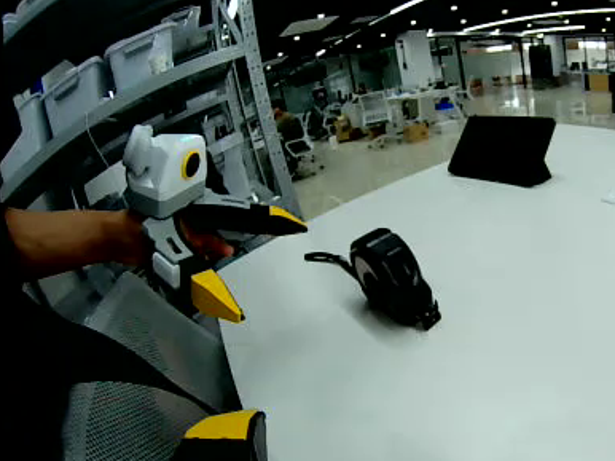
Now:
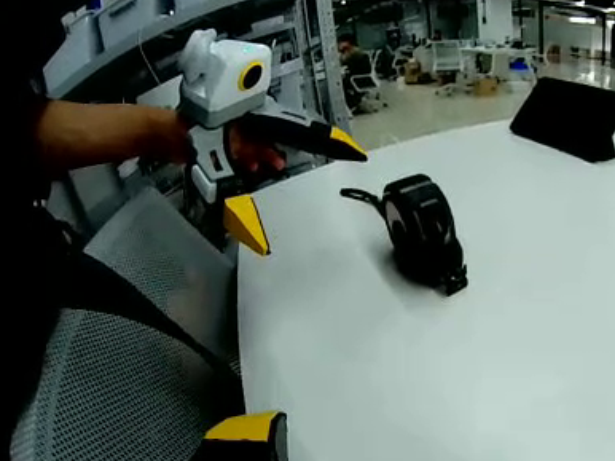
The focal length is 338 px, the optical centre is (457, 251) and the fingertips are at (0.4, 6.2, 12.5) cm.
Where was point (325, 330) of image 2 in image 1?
[319, 379]
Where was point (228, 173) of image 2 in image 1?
[188, 254]
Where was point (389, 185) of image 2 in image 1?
[355, 242]
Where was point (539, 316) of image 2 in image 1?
[510, 333]
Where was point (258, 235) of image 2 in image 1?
[231, 303]
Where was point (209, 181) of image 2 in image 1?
[171, 263]
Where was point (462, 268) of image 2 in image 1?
[434, 304]
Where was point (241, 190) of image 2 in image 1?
[205, 266]
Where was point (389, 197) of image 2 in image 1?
[357, 252]
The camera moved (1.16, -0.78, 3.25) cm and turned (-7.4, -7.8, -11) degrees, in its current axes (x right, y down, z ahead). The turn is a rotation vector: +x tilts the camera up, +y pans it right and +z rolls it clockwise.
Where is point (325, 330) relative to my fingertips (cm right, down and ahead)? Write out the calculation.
Same point in image 1: (319, 379)
Lens distortion: too large to triangulate
Depth ≈ 27.2 cm
Right of the camera ≈ -11.4 cm
Down from the camera ≈ 6.9 cm
From the fingertips = (right, down, depth) - fingertips = (-11.4, 6.9, 27.2) - (0.4, 6.2, 12.5) = (-11.8, 0.7, 14.7) cm
Would the fingertips close on that exact spot? no
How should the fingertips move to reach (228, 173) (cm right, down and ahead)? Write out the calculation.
Same point in image 1: (188, 254)
Lens distortion: too large to triangulate
Depth ≈ 21.1 cm
Right of the camera ≈ -17.6 cm
Down from the camera ≈ -6.0 cm
From the fingertips = (right, down, depth) - fingertips = (-17.6, -6.0, 21.1) - (0.4, 6.2, 12.5) = (-18.0, -12.2, 8.6) cm
Would the fingertips close on that exact spot? no
